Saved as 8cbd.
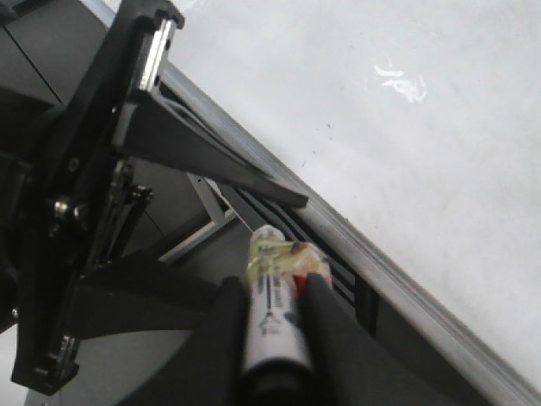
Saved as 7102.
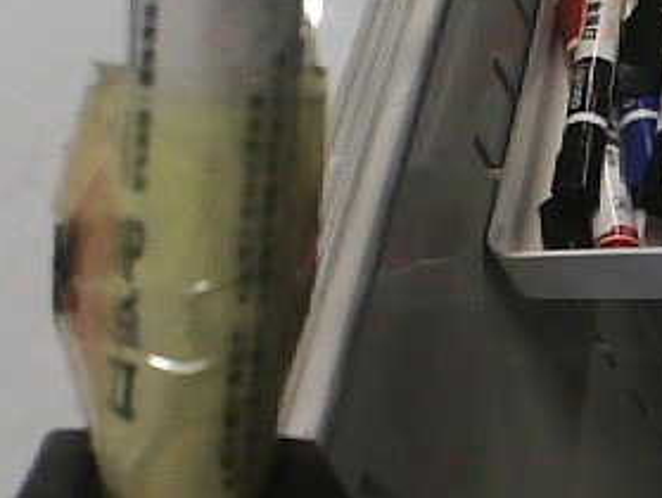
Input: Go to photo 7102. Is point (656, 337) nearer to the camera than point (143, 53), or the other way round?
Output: point (143, 53)
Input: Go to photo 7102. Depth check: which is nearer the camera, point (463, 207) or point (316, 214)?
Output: point (316, 214)
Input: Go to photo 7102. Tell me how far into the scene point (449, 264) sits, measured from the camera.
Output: 0.403 metres
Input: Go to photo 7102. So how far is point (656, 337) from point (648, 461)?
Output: 0.063 metres
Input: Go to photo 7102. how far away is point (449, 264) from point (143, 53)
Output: 0.325 metres
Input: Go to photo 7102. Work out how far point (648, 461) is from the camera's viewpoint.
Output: 0.552 metres
